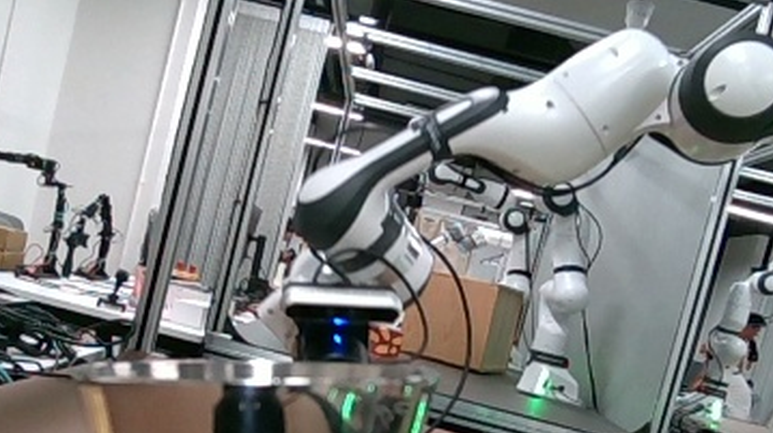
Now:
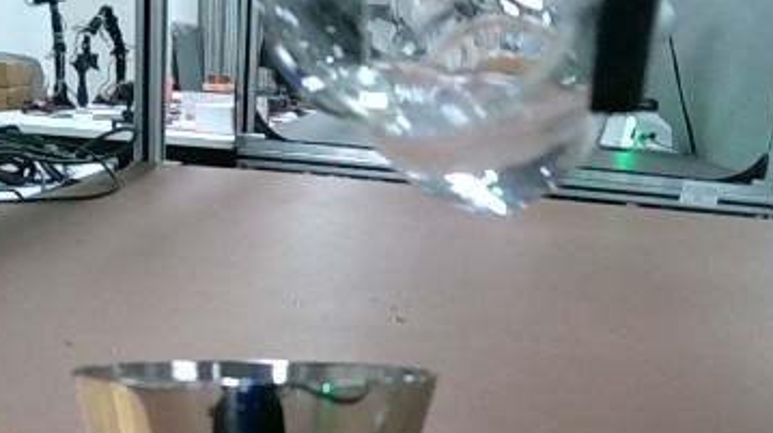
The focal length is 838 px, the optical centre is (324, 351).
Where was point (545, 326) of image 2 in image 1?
out of view
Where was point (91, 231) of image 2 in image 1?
hidden
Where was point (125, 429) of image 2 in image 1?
moved
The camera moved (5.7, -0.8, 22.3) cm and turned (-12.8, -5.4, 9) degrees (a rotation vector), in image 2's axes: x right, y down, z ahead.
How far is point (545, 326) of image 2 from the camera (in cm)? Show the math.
Match in image 1: out of view, so can't triangulate
Estimated depth ≈ 60.0 cm
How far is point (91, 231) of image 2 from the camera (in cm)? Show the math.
Match in image 1: hidden, so can't triangulate
Estimated depth ≈ 78.9 cm
